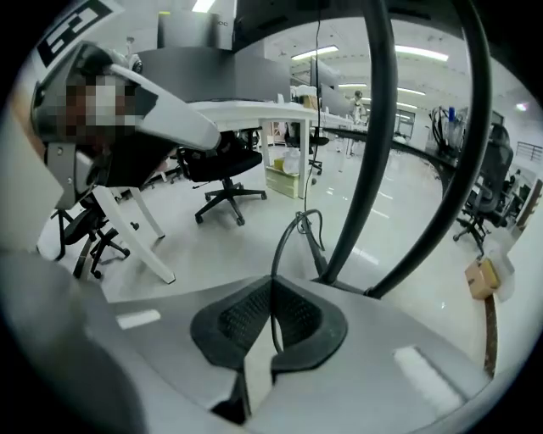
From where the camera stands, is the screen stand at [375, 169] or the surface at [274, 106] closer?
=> the screen stand at [375, 169]
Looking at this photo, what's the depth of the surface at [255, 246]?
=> approx. 762 millimetres
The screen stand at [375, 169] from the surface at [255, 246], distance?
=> approx. 701 millimetres
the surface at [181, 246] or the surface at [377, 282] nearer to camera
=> the surface at [377, 282]
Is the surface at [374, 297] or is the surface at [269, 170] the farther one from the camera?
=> the surface at [269, 170]
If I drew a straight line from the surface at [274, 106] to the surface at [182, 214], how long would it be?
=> approx. 1164 millimetres
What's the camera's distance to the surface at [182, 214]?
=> approx. 1069 millimetres
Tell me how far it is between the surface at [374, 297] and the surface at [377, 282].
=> approx. 252 millimetres
